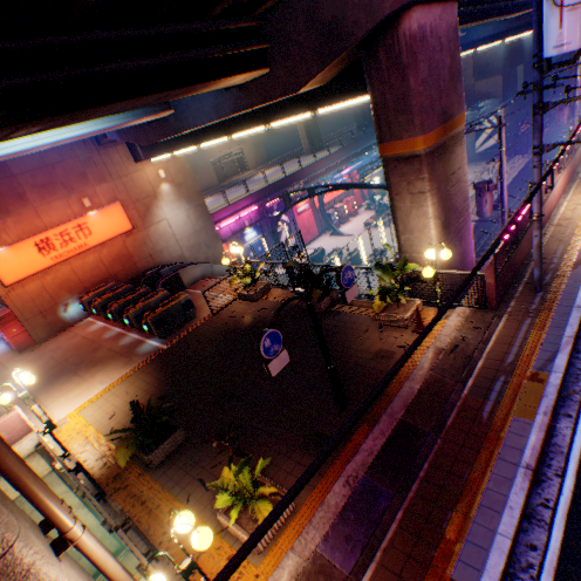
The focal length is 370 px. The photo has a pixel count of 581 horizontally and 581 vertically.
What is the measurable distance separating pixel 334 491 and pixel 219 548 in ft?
7.73

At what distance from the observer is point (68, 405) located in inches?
514

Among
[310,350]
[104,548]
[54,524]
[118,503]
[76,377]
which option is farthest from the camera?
[76,377]

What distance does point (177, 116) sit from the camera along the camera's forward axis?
15072 millimetres

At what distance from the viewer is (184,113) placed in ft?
48.2

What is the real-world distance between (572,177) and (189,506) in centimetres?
2117

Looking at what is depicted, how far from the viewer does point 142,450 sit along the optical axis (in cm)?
921

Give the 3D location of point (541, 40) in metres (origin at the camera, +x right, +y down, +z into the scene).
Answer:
(5.52, -5.46, 8.19)

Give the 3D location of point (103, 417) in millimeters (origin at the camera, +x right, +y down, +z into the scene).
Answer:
(-5787, 3981, 11783)

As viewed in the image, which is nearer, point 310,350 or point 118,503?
point 118,503

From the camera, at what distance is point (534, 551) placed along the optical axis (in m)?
5.56

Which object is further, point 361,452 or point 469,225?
point 469,225

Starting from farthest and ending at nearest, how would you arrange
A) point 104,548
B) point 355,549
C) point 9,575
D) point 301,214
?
point 301,214, point 355,549, point 104,548, point 9,575

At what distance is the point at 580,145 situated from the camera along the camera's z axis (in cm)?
1878

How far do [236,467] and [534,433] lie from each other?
228 inches

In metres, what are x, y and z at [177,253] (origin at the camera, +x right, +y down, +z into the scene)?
(-7.07, -2.26, 24.04)

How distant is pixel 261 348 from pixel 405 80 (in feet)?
25.2

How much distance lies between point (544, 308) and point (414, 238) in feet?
13.6

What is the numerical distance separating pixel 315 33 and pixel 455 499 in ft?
36.4

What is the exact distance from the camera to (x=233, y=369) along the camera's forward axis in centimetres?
1191

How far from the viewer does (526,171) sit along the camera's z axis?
41456 millimetres

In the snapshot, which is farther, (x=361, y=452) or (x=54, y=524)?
(x=361, y=452)

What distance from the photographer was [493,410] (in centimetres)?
780
